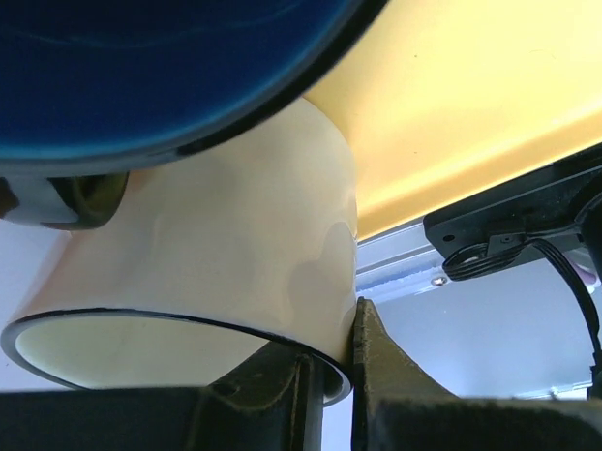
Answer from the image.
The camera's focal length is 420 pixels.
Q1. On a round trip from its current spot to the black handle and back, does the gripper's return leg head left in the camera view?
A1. No.

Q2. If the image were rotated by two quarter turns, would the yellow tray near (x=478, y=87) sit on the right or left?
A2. Left.

